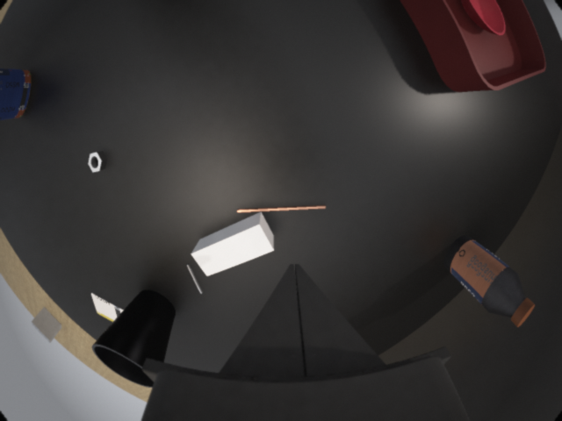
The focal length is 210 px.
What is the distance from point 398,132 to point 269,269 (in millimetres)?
184

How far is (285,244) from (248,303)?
0.091 metres

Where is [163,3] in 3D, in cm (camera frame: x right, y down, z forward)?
(-11.1, -19.6, 11.2)

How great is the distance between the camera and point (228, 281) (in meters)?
0.217

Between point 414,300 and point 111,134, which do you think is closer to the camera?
point 111,134

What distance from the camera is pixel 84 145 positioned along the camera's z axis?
0.156m

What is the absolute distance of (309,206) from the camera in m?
0.188

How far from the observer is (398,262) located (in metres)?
0.219

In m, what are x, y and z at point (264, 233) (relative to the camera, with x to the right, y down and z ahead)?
(-0.013, 0.018, 0.169)

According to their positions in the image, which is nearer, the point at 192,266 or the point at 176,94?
the point at 176,94

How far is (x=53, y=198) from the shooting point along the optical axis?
0.172 meters

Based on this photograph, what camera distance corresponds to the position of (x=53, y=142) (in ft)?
0.484

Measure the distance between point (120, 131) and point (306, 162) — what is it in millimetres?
180

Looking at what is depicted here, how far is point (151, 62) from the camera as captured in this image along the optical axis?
0.136 meters

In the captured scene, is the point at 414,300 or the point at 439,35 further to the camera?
the point at 414,300

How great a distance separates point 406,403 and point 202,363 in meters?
0.370

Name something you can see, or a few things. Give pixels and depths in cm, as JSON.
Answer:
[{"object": "card", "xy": [105, 308], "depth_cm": 23.8}, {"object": "block", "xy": [234, 245], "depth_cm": 17.1}, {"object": "cup", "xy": [137, 337], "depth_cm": 15.1}, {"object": "nut", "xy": [94, 161], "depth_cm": 15.9}, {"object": "bottle", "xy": [488, 280], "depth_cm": 14.5}]

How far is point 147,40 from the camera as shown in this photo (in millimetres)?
127
